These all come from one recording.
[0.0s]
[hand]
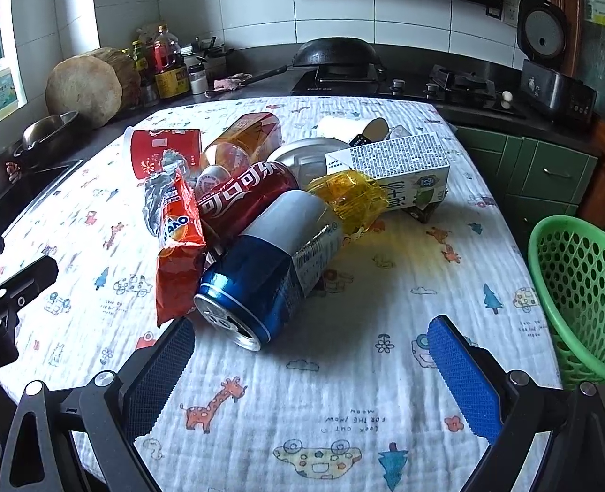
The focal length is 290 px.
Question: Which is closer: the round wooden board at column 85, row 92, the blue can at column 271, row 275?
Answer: the blue can

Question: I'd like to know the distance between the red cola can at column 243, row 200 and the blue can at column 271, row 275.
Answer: approximately 8.2cm

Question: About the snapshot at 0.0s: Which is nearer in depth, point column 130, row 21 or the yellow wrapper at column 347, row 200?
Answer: the yellow wrapper at column 347, row 200

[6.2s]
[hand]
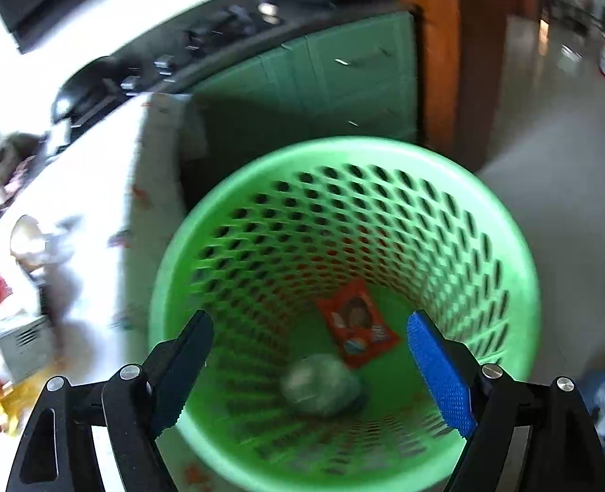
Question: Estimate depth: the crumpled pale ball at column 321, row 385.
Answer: approximately 27.7cm

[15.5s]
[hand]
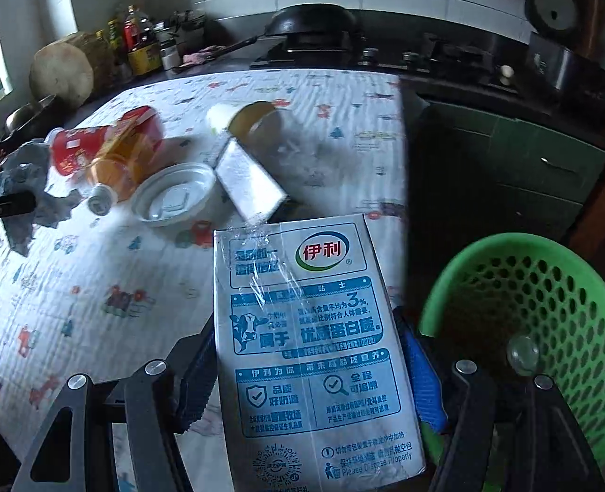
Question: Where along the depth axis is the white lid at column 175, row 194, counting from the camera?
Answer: approximately 28.2cm

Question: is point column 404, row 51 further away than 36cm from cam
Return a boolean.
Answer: true

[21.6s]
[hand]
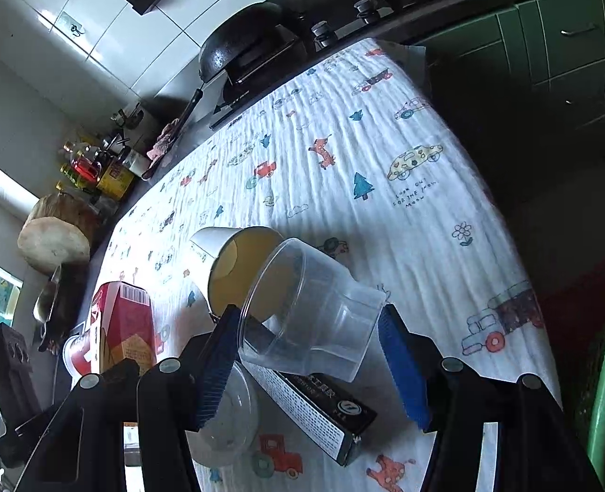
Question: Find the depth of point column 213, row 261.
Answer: approximately 17.9cm

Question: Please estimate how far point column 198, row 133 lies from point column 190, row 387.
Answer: approximately 66.2cm

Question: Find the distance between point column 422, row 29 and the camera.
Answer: approximately 36.3cm

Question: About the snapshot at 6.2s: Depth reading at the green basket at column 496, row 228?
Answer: approximately 16.9cm

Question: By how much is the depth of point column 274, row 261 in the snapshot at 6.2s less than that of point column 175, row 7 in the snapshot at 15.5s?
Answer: 53.9cm

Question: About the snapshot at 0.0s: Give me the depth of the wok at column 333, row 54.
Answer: approximately 77.4cm

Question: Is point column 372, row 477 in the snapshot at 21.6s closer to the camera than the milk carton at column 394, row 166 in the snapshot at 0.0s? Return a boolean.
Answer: true

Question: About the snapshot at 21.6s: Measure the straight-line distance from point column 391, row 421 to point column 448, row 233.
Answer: approximately 11.8cm

